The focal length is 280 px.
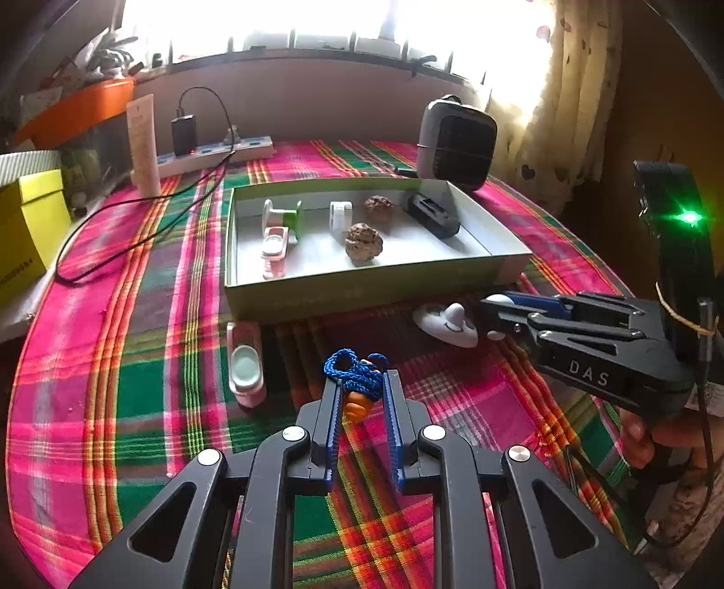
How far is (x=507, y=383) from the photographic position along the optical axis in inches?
6.26

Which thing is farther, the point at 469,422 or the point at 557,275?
the point at 557,275

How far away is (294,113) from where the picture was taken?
502 mm

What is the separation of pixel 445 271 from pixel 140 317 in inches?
8.76

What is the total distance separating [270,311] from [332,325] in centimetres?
4.0

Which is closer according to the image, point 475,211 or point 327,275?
point 327,275

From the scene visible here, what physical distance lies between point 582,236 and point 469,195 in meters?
0.834

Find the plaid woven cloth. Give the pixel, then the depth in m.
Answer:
(136, 363), 0.132 m

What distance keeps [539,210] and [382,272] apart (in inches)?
16.89

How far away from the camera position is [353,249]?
0.678 feet

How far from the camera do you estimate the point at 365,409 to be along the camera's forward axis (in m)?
0.106

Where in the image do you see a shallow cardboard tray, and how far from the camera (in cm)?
(362,295), 17.4 cm

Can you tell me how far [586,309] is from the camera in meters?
0.143

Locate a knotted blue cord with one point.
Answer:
(351, 369)

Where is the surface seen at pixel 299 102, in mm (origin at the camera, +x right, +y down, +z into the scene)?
(-140, -458, 489)

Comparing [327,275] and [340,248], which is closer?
[327,275]

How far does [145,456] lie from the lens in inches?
3.82

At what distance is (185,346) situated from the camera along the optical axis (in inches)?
5.83

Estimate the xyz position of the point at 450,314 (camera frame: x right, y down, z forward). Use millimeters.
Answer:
(53, 4, 162)

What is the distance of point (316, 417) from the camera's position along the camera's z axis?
0.278 feet
